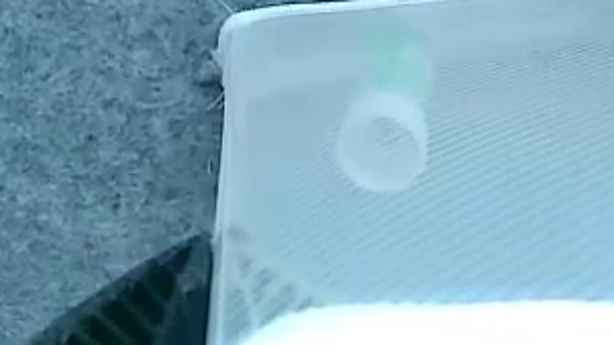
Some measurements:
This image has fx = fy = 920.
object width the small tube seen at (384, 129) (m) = 0.02
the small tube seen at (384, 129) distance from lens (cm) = 24
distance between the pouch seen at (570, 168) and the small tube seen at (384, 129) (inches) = 2
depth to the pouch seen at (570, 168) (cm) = 24
